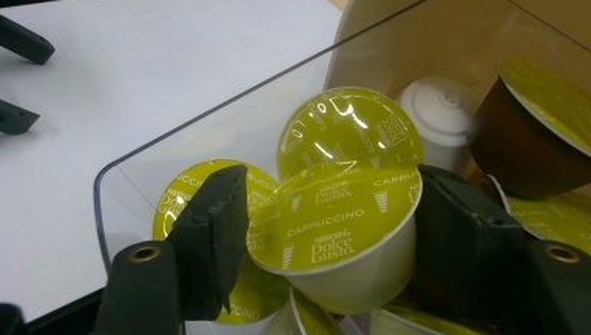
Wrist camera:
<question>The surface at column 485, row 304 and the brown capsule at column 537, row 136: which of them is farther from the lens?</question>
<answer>That would be the brown capsule at column 537, row 136.</answer>
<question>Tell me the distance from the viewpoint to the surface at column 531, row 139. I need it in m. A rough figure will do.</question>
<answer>About 0.10 m from the camera.</answer>
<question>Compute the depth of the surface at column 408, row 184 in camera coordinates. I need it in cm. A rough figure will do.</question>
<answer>It's about 8 cm away.</answer>
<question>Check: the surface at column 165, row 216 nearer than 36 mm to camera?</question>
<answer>no</answer>
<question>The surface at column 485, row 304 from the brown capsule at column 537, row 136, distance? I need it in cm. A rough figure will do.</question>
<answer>That's roughly 6 cm.</answer>
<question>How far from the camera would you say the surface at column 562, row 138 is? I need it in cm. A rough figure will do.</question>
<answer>Looks like 9 cm.</answer>
